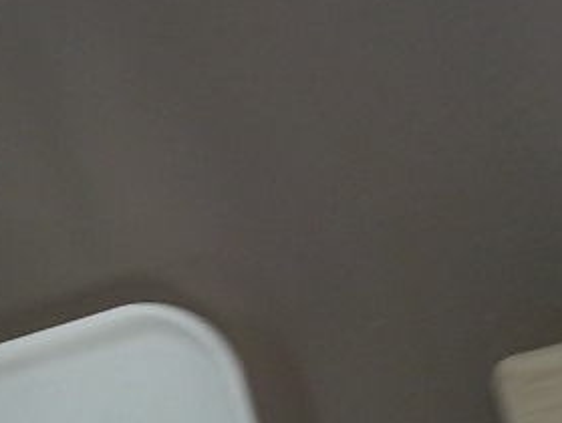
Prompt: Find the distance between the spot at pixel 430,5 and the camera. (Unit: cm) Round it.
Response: 28 centimeters.

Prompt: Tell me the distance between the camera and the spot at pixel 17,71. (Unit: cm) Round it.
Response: 32 centimeters.

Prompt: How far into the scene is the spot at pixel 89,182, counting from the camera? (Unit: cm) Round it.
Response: 32 centimeters.

